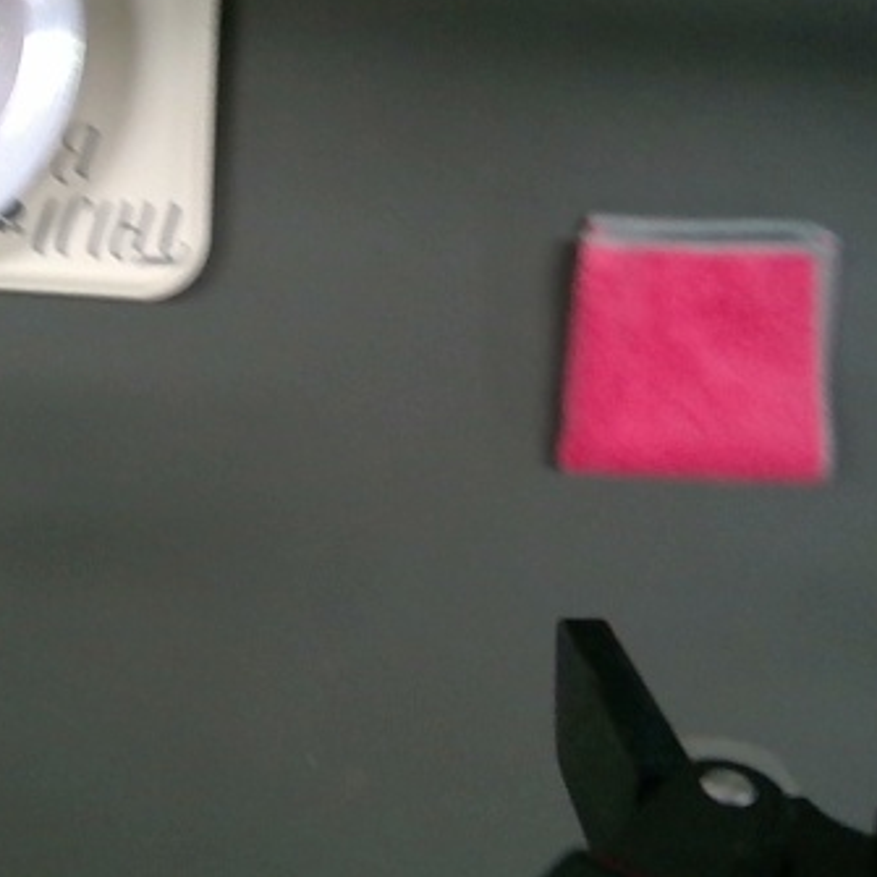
Set the gripper width for the pink cloth: how wide is it?
0.116 meters
How far is the pink cloth from me, looking through this camera?
0.466 meters
